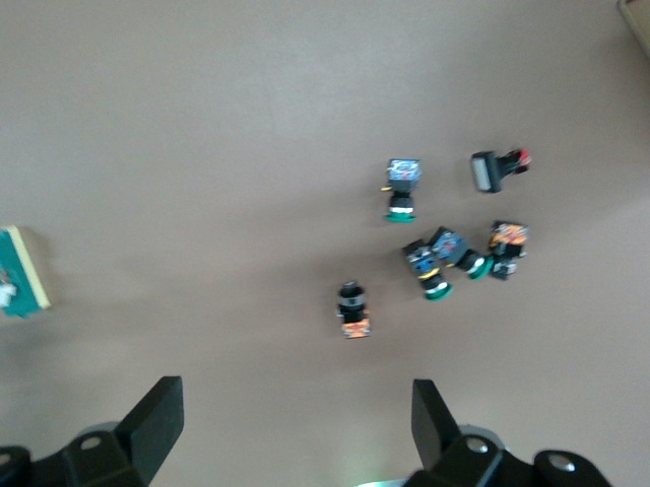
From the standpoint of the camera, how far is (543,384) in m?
0.583

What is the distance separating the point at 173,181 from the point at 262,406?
0.362 metres

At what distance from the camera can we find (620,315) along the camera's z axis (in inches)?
21.64

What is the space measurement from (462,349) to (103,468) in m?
0.546

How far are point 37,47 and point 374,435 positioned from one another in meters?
0.705

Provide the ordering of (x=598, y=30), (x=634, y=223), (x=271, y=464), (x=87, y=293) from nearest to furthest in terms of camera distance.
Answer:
(x=598, y=30) < (x=634, y=223) < (x=87, y=293) < (x=271, y=464)

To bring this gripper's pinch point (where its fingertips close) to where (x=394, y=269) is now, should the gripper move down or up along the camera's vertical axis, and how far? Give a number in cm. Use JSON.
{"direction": "up", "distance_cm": 2.6}

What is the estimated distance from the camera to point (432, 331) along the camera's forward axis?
1.853 feet

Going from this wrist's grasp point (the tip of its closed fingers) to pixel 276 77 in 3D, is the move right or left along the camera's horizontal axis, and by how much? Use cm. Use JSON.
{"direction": "left", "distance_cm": 5.1}

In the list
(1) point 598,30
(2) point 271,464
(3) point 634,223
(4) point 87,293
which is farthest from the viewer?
(2) point 271,464

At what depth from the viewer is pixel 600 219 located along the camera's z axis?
1.688ft

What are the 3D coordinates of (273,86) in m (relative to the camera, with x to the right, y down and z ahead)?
(-0.066, -0.195, 0.481)

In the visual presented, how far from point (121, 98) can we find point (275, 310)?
0.341 meters

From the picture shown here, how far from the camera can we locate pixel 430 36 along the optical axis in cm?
46.1

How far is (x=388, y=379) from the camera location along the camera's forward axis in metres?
0.588

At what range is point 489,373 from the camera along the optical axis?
581 mm

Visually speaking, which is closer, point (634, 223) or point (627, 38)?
point (627, 38)

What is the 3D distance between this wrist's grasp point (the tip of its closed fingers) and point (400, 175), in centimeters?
36.2

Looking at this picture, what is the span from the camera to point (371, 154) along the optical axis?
19.67 inches

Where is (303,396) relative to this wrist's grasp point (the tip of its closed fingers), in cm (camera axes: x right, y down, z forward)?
(-2.6, 17.2, 43.6)

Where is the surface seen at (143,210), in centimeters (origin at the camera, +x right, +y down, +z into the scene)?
(-24.8, -4.7, 52.7)

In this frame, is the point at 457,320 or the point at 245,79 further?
the point at 457,320

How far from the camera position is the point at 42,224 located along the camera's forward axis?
536mm

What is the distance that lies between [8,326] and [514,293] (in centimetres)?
73.9

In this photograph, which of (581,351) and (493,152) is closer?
(493,152)

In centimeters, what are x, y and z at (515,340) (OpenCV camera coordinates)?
(27.2, 13.8, 56.5)

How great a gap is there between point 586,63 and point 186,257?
22.11 inches
